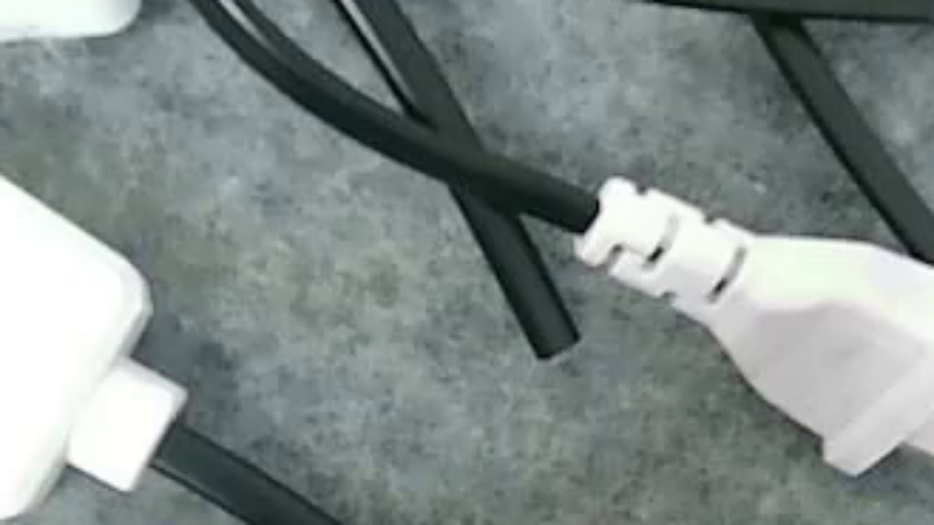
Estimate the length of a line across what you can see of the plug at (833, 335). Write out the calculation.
Actual size ≈ 2.0 cm
Opposite edges: (812, 431), (855, 243)
Apparent size = √((855 − 812)² + (431 − 243)²) = 193 px
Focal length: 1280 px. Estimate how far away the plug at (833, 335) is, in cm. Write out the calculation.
Distance from the camera = focal length × actual size ÷ apparent size = 1280 × 2.0 ÷ 193 = 13.3 cm
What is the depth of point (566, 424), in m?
0.14
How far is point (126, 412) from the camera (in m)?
0.12
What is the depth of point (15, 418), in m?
0.12
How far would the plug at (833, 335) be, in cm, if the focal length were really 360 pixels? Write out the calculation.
Distance from the camera = focal length × actual size ÷ apparent size = 360 × 2.0 ÷ 193 = 3.7 cm
